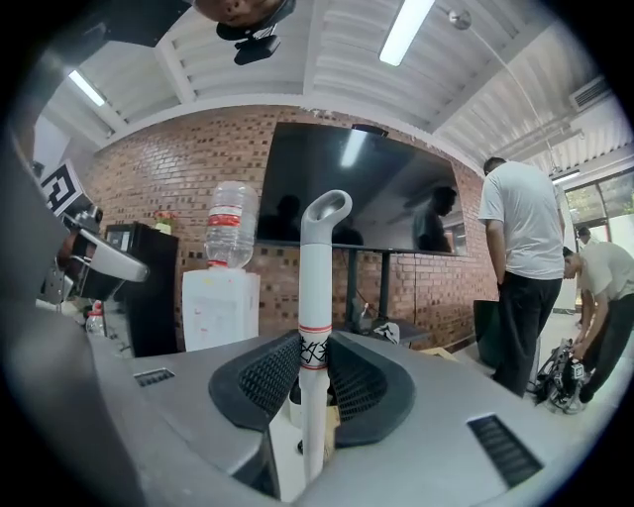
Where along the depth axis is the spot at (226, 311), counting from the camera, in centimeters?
Approximately 56.2 cm.
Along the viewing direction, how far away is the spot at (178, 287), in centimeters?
90.9 cm.
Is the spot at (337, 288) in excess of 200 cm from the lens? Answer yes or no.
No
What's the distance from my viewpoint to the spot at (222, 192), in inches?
Around 25.9 in.
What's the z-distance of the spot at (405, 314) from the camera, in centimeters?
It's about 111.3 cm away.
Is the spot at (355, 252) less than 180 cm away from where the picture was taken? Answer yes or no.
Yes
